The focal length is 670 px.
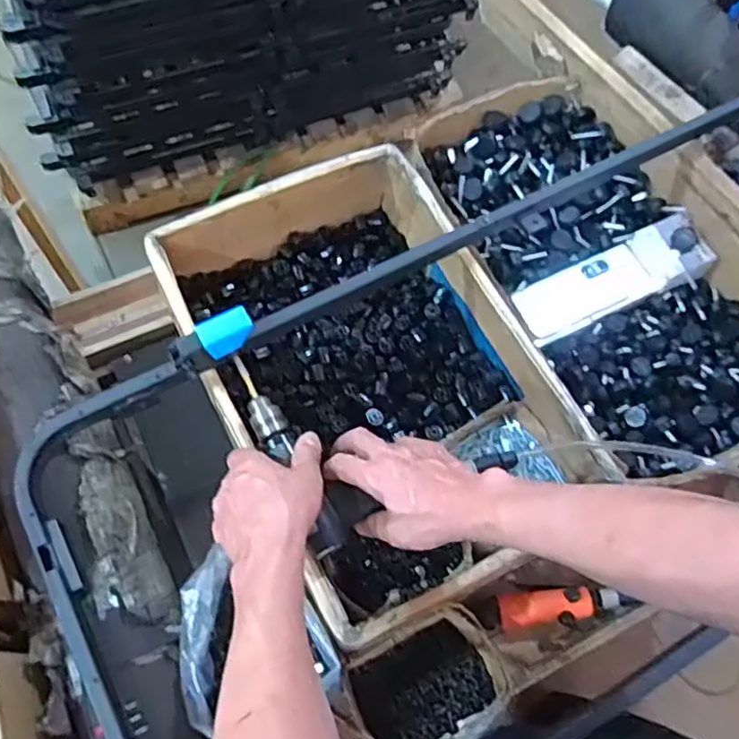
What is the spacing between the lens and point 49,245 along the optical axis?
134.3 centimetres

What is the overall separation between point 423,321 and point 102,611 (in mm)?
510

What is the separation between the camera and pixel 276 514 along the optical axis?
54.6cm

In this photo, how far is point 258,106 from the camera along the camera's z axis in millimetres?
1702

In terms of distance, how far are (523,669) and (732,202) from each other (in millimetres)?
652

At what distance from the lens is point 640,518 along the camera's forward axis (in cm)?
47.0

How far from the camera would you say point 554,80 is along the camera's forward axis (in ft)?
3.316

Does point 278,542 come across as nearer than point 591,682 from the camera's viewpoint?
Yes

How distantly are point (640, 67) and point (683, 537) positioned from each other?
0.844m

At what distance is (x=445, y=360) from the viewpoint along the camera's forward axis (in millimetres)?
871

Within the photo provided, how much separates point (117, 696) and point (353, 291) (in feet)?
1.800

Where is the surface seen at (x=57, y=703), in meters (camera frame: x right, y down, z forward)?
(-0.276, 0.296, 0.590)

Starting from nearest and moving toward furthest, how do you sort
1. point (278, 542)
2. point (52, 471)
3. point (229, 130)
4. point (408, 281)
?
point (278, 542), point (52, 471), point (408, 281), point (229, 130)

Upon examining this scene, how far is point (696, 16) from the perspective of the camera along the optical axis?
3.334 ft

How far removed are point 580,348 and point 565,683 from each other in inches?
33.74

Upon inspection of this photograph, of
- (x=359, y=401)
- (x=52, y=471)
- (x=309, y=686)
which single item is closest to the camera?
(x=309, y=686)

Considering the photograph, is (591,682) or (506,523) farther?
(591,682)

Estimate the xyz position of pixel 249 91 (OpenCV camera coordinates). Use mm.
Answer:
(-297, -686, 1684)

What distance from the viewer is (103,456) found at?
0.682m

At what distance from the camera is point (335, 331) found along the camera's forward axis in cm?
87.4

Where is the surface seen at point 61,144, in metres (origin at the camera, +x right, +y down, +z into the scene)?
(-0.695, -0.506, 1.535)

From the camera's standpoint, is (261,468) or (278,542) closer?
(278,542)

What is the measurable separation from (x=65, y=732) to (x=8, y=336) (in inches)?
15.79
